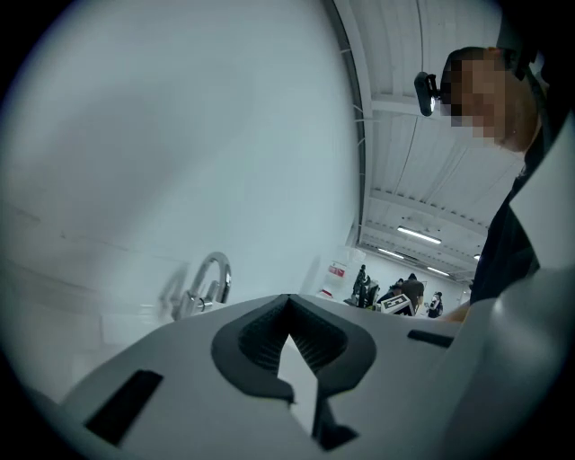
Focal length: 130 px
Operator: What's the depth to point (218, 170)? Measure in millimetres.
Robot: Roughly 356 millimetres from the viewpoint.
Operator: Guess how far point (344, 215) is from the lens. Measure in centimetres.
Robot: It's roughly 197 centimetres from the lens.
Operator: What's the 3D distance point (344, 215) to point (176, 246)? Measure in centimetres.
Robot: I'd say 204 centimetres.
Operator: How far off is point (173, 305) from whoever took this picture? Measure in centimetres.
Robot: I'd say 31 centimetres.
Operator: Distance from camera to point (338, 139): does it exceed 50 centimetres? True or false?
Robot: True.
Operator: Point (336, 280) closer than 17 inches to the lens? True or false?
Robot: False.
